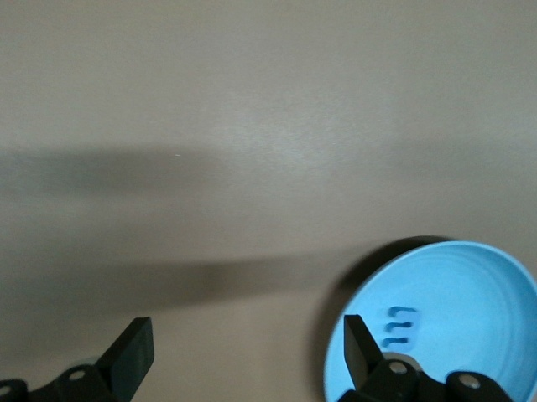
* **jaw tip to the blue plate at (470, 293) distance:** 21.3 cm
